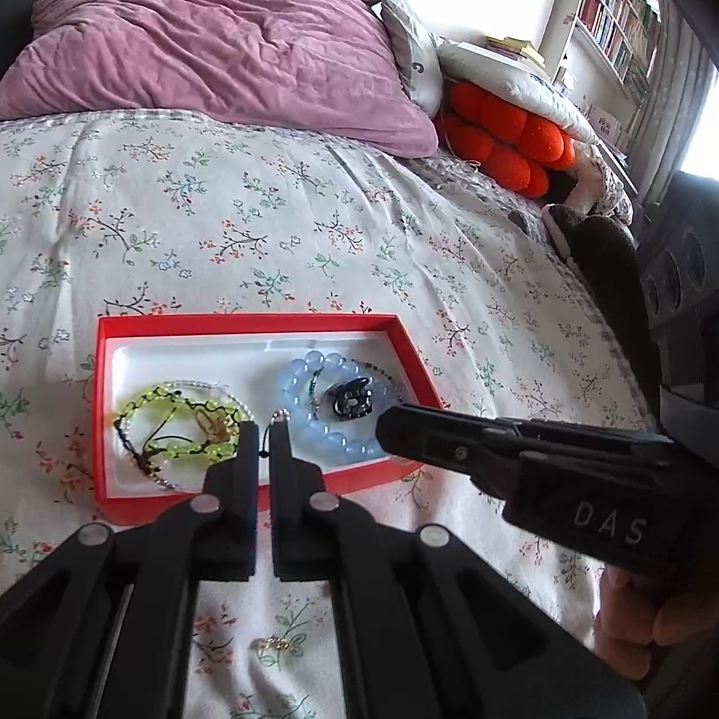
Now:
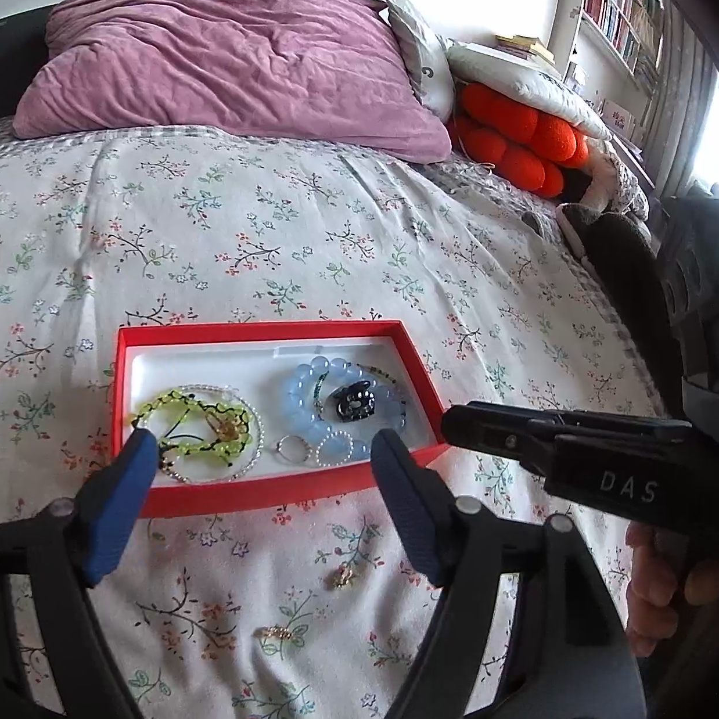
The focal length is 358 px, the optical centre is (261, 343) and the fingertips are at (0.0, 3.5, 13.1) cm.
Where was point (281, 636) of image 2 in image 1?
[279, 647]
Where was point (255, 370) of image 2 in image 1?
[246, 365]
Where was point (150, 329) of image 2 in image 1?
[130, 319]
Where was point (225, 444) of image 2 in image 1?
[216, 446]
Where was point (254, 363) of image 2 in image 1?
[244, 357]
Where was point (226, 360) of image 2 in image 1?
[213, 354]
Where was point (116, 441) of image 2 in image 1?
[97, 442]
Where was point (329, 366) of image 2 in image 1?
[324, 362]
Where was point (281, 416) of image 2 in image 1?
[276, 414]
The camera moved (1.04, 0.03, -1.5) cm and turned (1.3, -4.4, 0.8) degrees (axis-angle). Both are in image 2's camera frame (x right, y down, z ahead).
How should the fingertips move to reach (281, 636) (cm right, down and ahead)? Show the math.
In image 1: (279, 647)
Lens distortion: noticeable, but triangulation still works here
With the camera's turn undone = (279, 647) rotated by (-1.3, 4.4, -0.8) degrees = (312, 663)
Shift in x = 312 - 281 = 31 px
Pixels from centre = 312 - 261 = 51 px
Depth = (focal length * move right - pixels from centre * move ahead) / shift = (358 * 1.04 - 51 * (-1.5)) / 31 = (372.32 - (-76.5)) / 31 = 448.82 / 31 = 14.5 cm
Right of the camera: about 1.1 cm
Down from the camera: about 15.8 cm
Offset = (right, down, depth) - fingertips = (1.1, 15.8, 14.5) - (0.0, 3.5, 13.1) = (1.1, 12.3, 1.4) cm
Would the fingertips close on that exact spot? no
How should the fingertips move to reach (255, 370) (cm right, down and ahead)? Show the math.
In image 1: (246, 365)
Lens distortion: small
With the camera's turn undone = (246, 365) rotated by (-1.3, 4.4, -0.8) degrees = (274, 373)
Shift in x = 274 - 255 = 19 px
Pixels from centre = 274 - 261 = 13 px
Depth = (focal length * move right - pixels from centre * move ahead) / shift = (358 * 1.04 - 13 * (-1.5)) / 19 = (372.32 - (-19.5)) / 19 = 391.82 / 19 = 20.6 cm
Right of the camera = (x - centre x) * depth / focal length = (255 - 261) * 20.6 / 358 = -0.3 cm
Down from the camera = (y - centre y) * depth / focal length = (370 - 343) * 20.6 / 358 = 1.6 cm
Offset = (right, down, depth) - fingertips = (-0.3, 1.6, 20.6) - (0.0, 3.5, 13.1) = (-0.3, -1.9, 7.5) cm
Would the fingertips close on that exact spot? no
